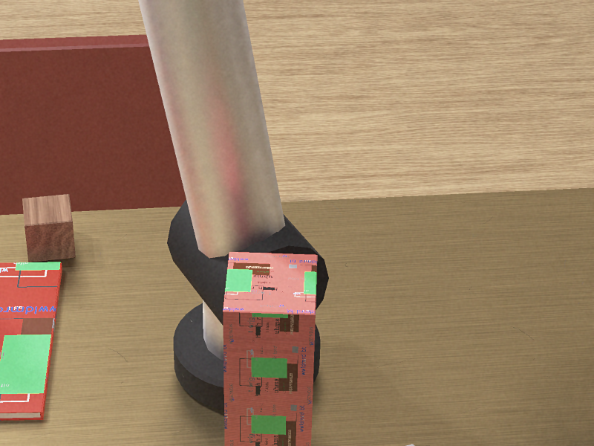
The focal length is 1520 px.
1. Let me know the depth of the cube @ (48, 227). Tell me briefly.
Somewhere near 148 cm.
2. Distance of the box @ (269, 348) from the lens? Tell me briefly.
Looks like 116 cm.
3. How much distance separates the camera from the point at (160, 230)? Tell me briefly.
Depth: 155 cm.
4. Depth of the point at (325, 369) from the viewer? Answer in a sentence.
Its depth is about 139 cm.
